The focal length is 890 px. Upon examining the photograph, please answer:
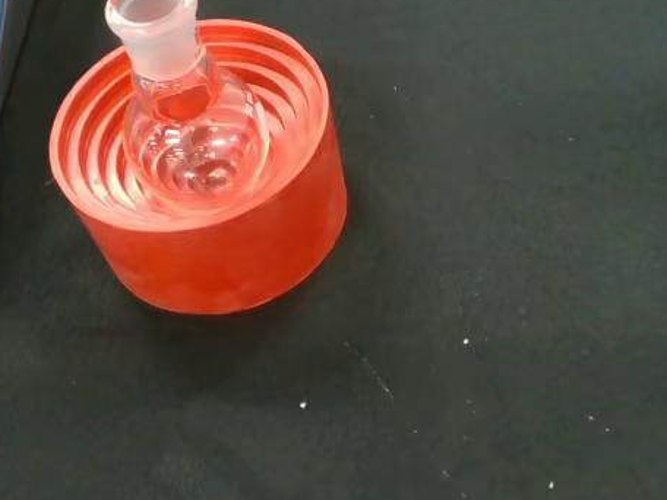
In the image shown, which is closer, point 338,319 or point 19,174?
point 338,319

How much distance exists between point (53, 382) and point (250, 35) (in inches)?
5.37

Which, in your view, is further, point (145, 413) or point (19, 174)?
point (19, 174)

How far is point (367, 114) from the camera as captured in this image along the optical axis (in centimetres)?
34.5

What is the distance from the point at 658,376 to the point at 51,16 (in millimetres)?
295

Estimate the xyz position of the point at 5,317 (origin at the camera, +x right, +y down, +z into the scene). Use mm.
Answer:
(-115, 24, 312)

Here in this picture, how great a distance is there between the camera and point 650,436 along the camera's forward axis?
0.857 feet

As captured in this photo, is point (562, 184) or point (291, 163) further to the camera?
point (562, 184)

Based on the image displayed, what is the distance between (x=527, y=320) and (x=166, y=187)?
12.4 centimetres

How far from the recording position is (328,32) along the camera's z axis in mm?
373

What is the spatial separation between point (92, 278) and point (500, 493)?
0.518 ft

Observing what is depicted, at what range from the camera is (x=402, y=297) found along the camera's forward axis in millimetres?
297

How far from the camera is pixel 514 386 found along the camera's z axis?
0.28 m

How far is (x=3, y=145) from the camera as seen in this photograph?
1.180 ft

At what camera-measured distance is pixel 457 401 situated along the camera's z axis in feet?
0.90

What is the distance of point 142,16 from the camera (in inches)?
10.26

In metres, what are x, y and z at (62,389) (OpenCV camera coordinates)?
(-0.089, 0.046, 0.293)

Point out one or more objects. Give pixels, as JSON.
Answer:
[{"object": "red ribbed ring stand", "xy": [204, 224]}, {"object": "small clear round-bottom flask", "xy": [186, 114]}]
